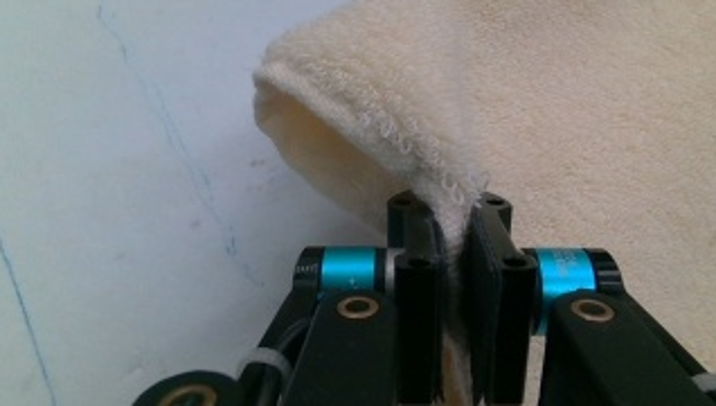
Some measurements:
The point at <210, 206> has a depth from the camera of 0.147 metres.
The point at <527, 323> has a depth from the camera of 0.077 metres.
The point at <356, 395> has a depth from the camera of 0.055 metres.
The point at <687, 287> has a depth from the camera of 0.135 metres.
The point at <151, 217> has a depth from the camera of 0.145 metres.
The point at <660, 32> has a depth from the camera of 0.182 metres.
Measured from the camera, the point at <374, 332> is 0.066 metres away.
